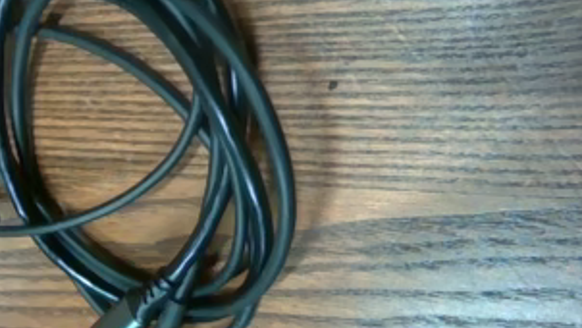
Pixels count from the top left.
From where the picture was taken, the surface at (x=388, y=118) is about 14.4cm away.
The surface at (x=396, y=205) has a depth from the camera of 15.0cm.
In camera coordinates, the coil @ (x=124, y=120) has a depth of 17.5cm.
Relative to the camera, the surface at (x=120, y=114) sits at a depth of 17.6cm.
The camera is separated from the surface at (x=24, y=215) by 19.3cm.
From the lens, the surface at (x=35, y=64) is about 18.3cm away.
